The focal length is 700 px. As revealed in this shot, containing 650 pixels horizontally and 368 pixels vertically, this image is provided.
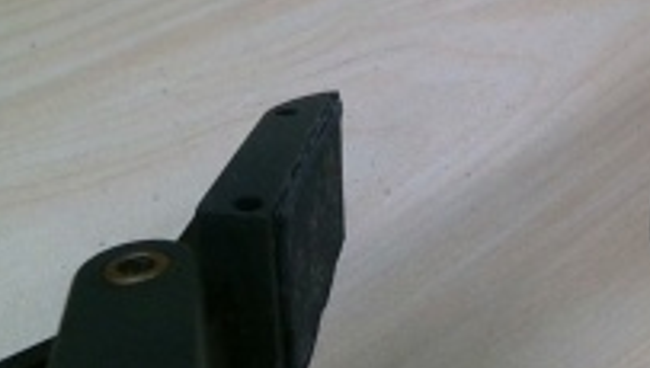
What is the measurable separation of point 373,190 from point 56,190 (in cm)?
7.1

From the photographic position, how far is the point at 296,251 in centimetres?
8.4

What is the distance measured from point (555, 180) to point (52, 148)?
0.118m

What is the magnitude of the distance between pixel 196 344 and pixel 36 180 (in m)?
0.118

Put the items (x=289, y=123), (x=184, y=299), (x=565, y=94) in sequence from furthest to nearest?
(x=565, y=94) → (x=289, y=123) → (x=184, y=299)

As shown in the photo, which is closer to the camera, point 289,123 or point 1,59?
point 289,123

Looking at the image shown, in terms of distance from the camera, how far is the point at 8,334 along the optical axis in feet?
0.515

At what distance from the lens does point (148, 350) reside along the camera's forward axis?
0.218ft

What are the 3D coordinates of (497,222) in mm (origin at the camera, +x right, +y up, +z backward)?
(41, -9, -161)

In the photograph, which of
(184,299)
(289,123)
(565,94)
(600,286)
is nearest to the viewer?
(184,299)

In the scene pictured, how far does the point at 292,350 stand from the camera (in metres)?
0.085

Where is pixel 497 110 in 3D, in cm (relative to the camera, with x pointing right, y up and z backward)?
(4.4, 1.9, -17.3)

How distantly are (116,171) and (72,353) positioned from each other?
0.355 feet

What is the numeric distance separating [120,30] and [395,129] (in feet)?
0.245

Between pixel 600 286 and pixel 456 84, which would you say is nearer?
pixel 600 286

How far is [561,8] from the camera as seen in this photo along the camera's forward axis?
0.185 meters

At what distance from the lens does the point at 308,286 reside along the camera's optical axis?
3.58 inches

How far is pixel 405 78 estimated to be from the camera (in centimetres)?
17.8

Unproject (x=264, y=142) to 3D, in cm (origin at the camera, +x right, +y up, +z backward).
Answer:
(-0.8, 0.6, -9.6)

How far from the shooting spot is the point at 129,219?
0.166 metres

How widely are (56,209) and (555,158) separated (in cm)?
11.6

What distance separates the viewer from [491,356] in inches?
5.84

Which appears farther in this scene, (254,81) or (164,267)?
(254,81)
